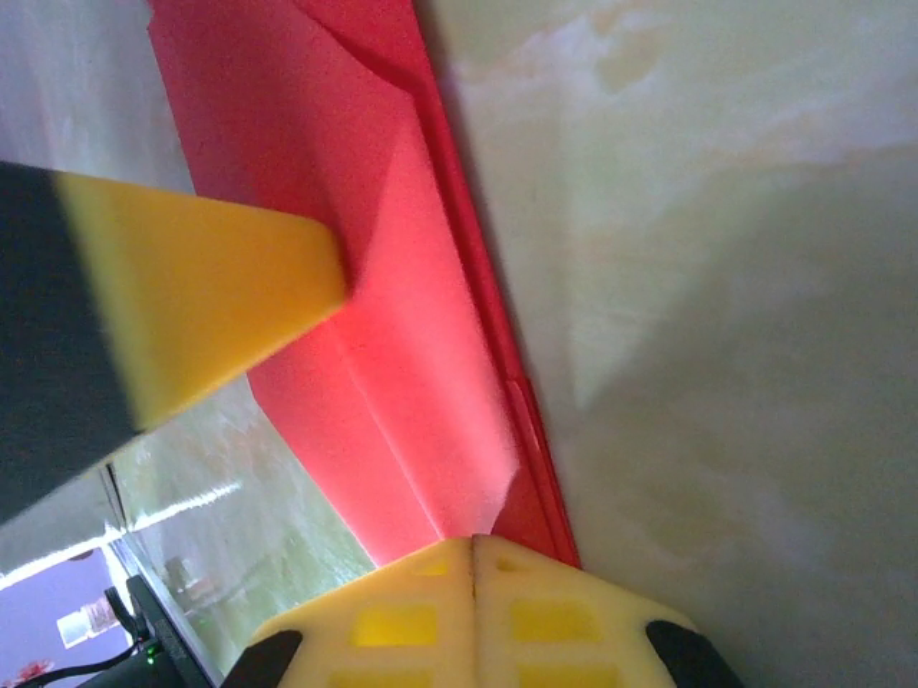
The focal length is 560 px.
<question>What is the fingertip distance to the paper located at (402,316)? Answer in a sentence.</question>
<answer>The paper located at (402,316) is located 4.3 cm from the end effector's fingertips.</answer>
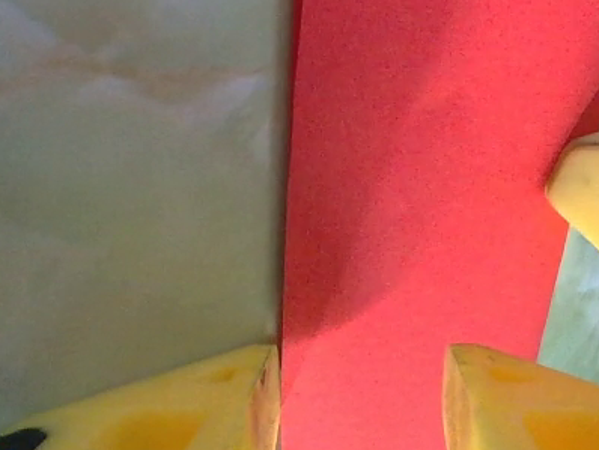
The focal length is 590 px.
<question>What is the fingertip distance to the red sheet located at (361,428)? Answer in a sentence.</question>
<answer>The red sheet located at (361,428) is located 3.8 cm from the end effector's fingertips.</answer>
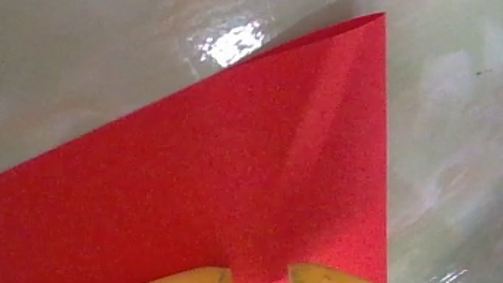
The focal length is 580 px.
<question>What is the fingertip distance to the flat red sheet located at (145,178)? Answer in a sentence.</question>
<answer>The flat red sheet located at (145,178) is located 3.0 cm from the end effector's fingertips.</answer>
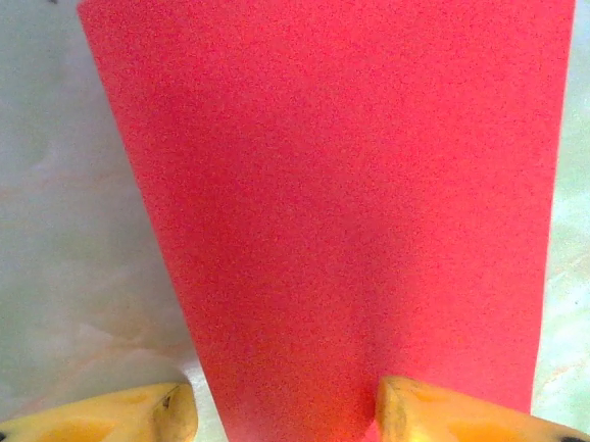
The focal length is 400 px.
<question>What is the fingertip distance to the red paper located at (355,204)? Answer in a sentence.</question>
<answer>The red paper located at (355,204) is located 4.3 cm from the end effector's fingertips.</answer>
